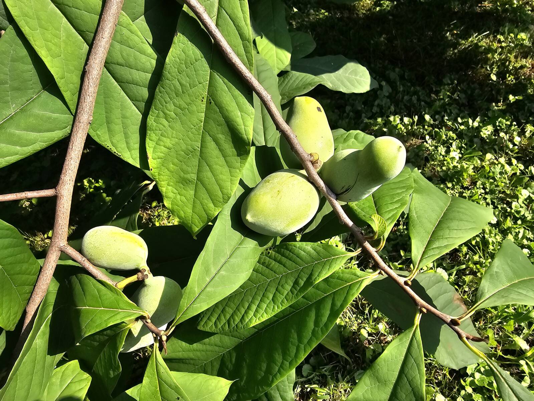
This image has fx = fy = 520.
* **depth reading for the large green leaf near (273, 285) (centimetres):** 54.5
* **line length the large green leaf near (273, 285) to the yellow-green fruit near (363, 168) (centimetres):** 15.7
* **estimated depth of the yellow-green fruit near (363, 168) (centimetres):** 48.4
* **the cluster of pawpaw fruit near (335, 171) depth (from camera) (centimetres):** 51.5
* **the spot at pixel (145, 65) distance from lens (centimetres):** 52.6
